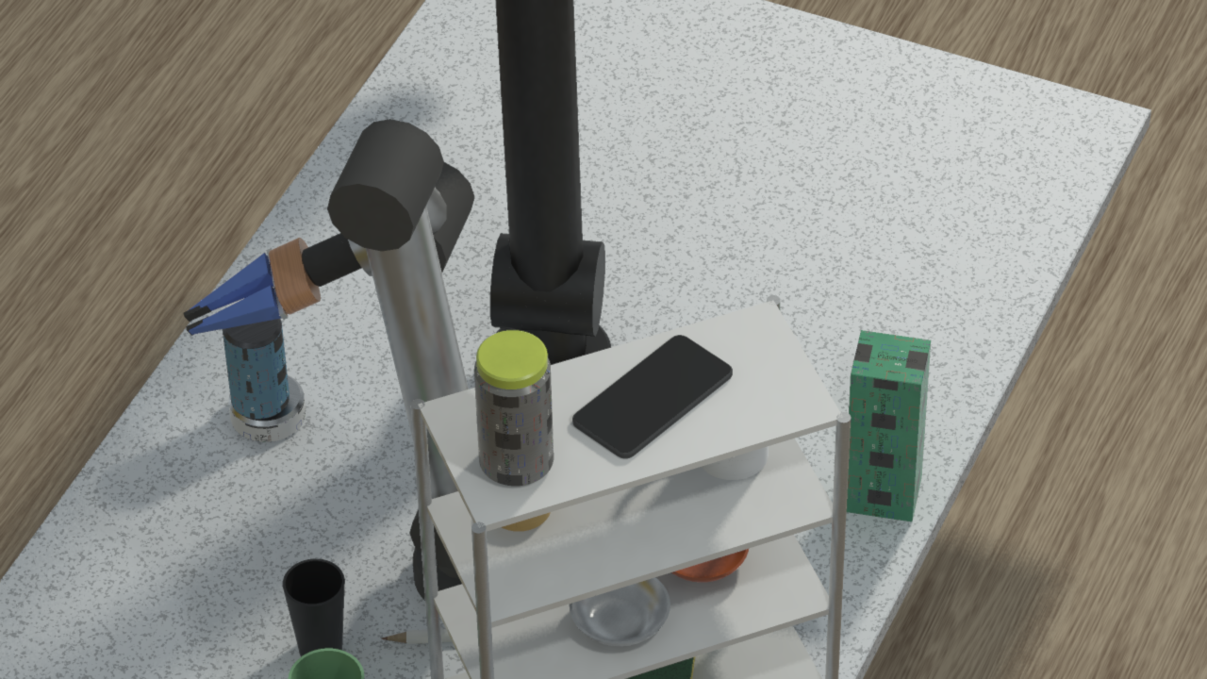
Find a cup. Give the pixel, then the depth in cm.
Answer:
(316, 604), 401.9 cm

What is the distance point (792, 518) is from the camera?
151.53 inches

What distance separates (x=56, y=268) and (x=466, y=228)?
1127 mm

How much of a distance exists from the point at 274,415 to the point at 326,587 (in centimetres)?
29.9

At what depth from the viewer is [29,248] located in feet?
18.16

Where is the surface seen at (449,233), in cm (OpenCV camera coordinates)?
(-15.8, -10.8, 393.6)

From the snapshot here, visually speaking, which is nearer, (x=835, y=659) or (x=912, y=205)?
(x=835, y=659)

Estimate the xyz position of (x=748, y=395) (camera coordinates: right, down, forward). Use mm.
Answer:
(142, 55, 3770)

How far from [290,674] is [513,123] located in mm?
626

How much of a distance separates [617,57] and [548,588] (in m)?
1.15

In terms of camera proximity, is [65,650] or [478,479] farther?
[65,650]

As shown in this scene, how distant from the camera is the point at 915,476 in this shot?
4180 mm

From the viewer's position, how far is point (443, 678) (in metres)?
4.07

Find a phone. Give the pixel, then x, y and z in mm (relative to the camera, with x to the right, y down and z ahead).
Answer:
(652, 396), at (47, 56, 3760)

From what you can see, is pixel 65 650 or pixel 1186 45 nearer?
pixel 65 650

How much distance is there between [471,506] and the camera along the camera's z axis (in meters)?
3.67

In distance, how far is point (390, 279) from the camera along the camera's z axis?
12.579 ft

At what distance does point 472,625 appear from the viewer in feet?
12.94

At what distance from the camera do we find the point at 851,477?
4.20 m
